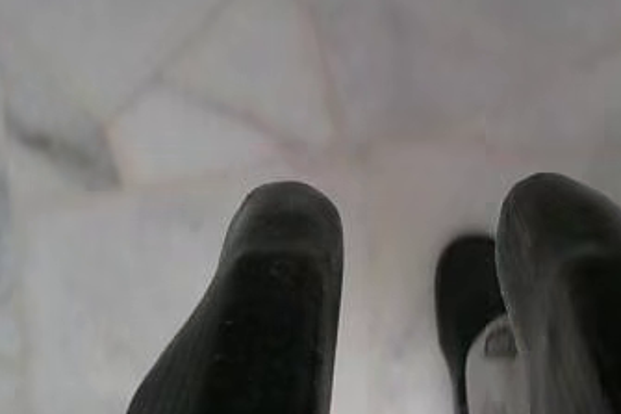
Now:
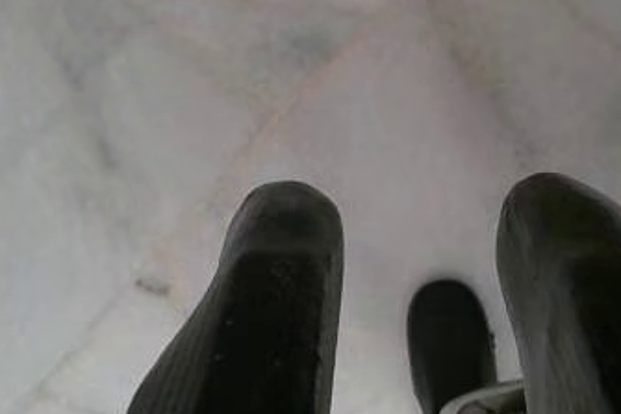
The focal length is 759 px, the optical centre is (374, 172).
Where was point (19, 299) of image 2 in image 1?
out of view
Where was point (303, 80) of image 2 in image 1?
out of view
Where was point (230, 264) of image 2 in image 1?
on the gripper
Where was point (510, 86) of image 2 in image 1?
out of view
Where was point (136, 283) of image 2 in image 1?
out of view
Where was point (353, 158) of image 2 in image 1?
out of view
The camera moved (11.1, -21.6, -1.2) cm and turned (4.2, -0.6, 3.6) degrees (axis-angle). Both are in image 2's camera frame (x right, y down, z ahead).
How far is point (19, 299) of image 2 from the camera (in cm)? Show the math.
Same point in image 1: out of view, so can't triangulate
Depth ≈ 67.4 cm
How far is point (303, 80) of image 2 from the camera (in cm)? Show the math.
Same point in image 1: out of view, so can't triangulate
Depth ≈ 67.0 cm
